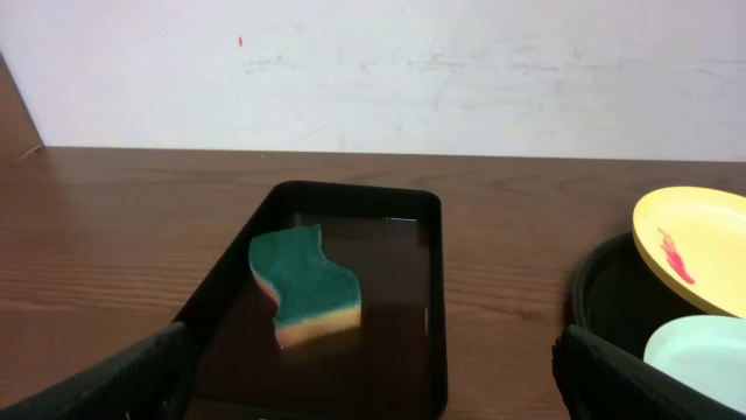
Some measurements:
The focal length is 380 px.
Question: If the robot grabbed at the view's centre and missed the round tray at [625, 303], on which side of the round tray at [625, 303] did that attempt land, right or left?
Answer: left

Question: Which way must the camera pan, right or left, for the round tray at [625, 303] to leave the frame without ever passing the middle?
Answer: left

